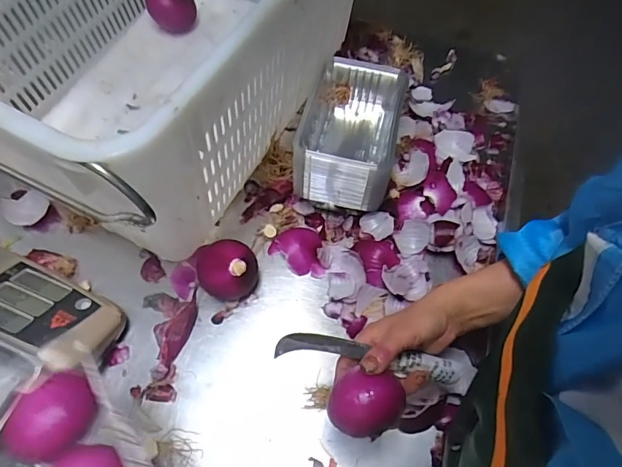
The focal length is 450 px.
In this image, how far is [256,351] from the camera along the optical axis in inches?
22.70

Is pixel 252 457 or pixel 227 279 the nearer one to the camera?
pixel 252 457

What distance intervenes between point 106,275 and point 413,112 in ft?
1.699

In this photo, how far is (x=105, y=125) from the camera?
0.702 meters

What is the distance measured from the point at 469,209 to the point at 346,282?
20.9 centimetres

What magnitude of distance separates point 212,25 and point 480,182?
0.607 meters

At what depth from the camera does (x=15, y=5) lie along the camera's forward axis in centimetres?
62.0

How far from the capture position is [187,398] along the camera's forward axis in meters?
0.546

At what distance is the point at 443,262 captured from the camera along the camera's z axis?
610 millimetres

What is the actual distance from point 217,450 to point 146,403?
102 millimetres

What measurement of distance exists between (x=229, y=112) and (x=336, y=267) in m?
0.250

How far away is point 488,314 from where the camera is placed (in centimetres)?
46.0

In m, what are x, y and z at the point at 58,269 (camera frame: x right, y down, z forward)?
(-0.345, 0.049, 0.613)

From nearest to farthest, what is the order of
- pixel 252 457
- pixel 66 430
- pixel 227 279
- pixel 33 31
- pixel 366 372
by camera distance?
pixel 66 430 < pixel 366 372 < pixel 252 457 < pixel 227 279 < pixel 33 31

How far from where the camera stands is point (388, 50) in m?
0.793

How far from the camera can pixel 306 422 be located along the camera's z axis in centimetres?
53.2

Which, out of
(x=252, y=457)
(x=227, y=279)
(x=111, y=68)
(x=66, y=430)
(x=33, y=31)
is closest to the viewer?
(x=66, y=430)

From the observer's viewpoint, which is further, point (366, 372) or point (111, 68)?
point (111, 68)

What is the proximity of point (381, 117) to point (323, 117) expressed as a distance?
3.32 inches

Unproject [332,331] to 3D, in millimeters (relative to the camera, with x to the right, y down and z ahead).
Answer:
(28, 128, 586)

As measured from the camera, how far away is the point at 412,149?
653 mm

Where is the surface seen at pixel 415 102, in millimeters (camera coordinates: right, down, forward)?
(170, -214, 732)

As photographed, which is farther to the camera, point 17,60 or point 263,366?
point 17,60
